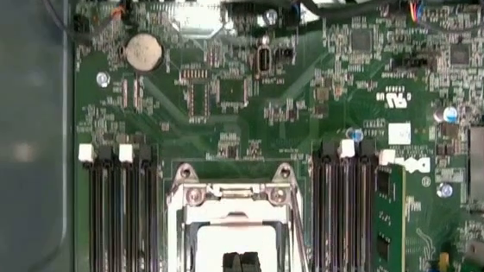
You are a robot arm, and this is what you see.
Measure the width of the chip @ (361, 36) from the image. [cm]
It's about 1.3cm across.
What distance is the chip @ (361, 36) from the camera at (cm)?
Looks like 19.7cm.
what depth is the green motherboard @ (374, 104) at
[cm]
19.8cm or so.
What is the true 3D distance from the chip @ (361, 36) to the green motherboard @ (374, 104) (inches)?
About 1.6in, straight-line.
